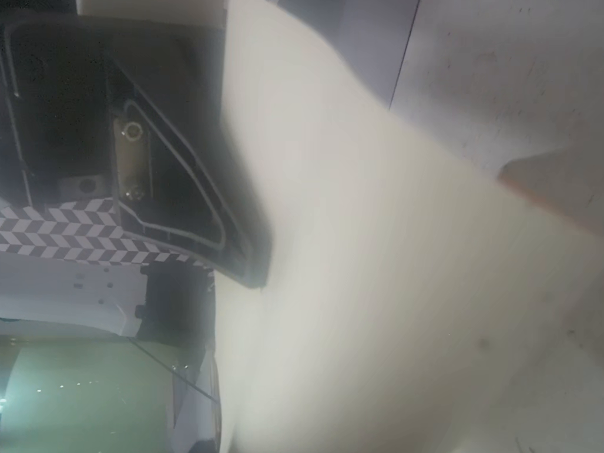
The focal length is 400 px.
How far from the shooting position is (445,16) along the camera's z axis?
6.52 inches

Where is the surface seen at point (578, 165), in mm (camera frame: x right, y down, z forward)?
(74, -16, 117)

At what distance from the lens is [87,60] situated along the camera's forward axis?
10.9cm

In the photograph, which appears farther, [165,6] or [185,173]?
[165,6]

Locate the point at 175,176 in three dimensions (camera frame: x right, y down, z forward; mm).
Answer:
(-35, -13, 103)

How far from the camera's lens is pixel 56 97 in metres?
0.113

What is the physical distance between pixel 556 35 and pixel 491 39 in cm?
2.4

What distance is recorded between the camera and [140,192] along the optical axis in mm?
114

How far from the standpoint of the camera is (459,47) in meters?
0.158

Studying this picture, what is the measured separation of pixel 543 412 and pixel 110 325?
0.367 metres

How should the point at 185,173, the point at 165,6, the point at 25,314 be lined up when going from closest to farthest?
the point at 185,173, the point at 165,6, the point at 25,314

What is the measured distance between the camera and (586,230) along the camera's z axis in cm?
11.5

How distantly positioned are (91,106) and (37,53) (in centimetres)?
1.9

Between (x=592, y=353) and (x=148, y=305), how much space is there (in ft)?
1.221

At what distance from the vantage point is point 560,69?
4.81 inches

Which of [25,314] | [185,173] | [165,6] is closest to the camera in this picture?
[185,173]

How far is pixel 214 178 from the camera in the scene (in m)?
0.096

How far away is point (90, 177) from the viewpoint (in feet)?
0.421

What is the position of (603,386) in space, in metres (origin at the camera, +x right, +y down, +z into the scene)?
(0.074, 0.037, 0.110)

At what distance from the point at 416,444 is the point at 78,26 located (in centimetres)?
12.4
